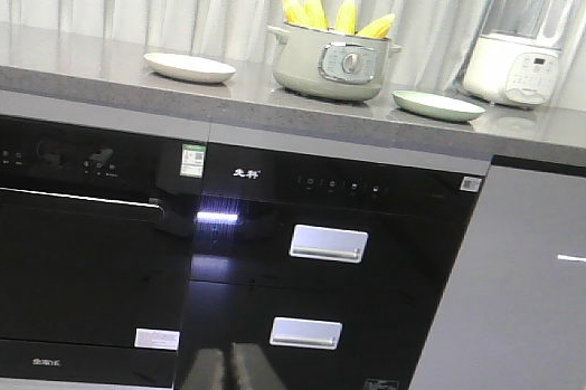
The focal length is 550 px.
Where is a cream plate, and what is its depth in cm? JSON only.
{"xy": [409, 103], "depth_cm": 117.2}
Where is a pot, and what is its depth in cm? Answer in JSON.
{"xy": [324, 64], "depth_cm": 111.6}
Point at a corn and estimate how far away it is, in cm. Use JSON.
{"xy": [377, 28], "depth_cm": 120.7}
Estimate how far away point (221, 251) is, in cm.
118.8
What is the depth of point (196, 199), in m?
1.130
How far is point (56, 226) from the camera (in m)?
1.121
